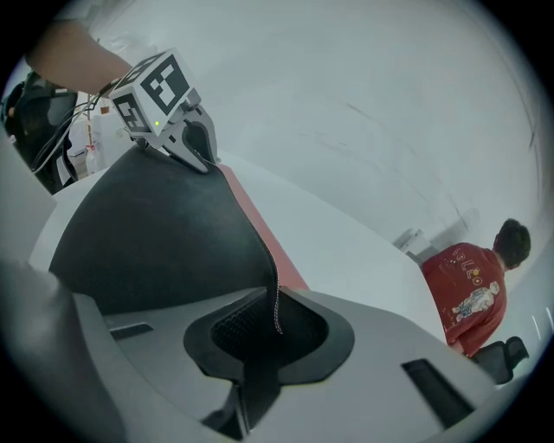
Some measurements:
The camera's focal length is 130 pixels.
[request] Find the real distance, not the image one, between the point at (336, 202) and the point at (220, 125). Answer in centimetres. Leave out the unit.
[reply] 57.9
[request] please estimate depth for the point at (323, 184)
Answer in centimetres. Leave out the unit.
[reply] 47.7
[request] what depth is the point at (365, 247) at
Answer in centimetres. Leave out the unit.
[reply] 28.8
[request] Of the two, the point at (220, 125) and the point at (226, 163), which one is farther back?
[reply] point at (220, 125)
[request] How far is the point at (336, 202) from where the picture was taken in centimetres? Leave out the unit.
[reply] 49.8
[request] i need the depth for the point at (248, 118)
Answer in centimetres. Leave out the unit.
[reply] 41.5
[request] Could you estimate how far the point at (356, 285) is from the camera in centimetres? Leave out the unit.
[reply] 18.0
[request] how far is it the point at (323, 184) to the point at (356, 285)
Answer in centimetres. Leave out the unit.
[reply] 38.9
